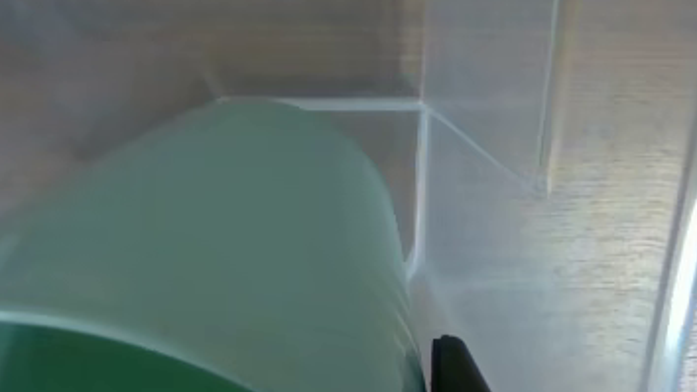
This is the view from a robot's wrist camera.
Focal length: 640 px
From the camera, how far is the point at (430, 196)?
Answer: The point at (430, 196) sits about 23.4 centimetres away.
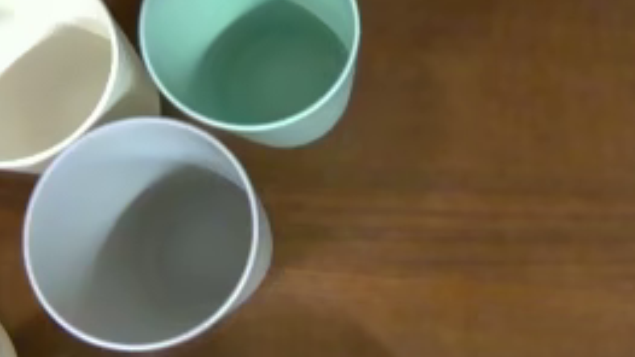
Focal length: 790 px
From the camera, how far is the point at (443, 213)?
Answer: The point at (443, 213) sits about 34.9 centimetres away.
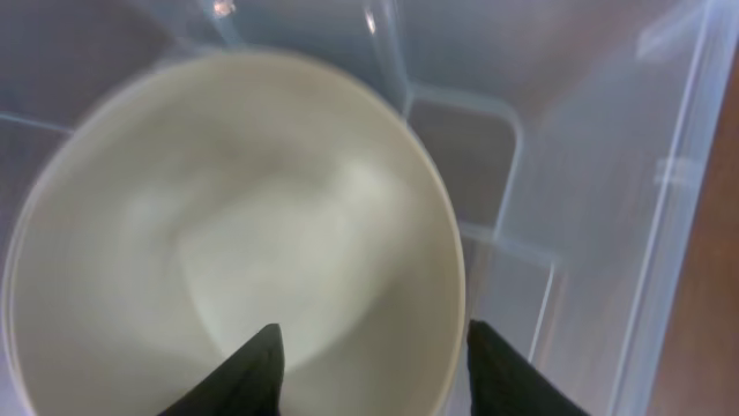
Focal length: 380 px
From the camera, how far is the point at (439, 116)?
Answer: The point at (439, 116) sits about 22.9 centimetres away.
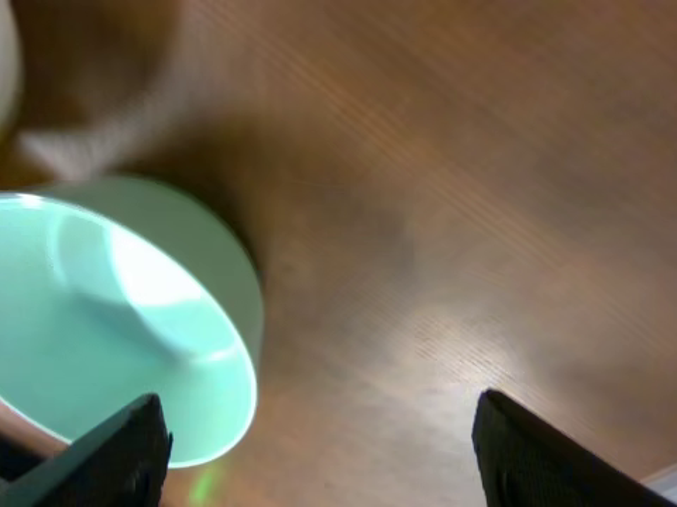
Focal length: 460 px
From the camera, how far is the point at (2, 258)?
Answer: The point at (2, 258) sits about 17.4 centimetres away.
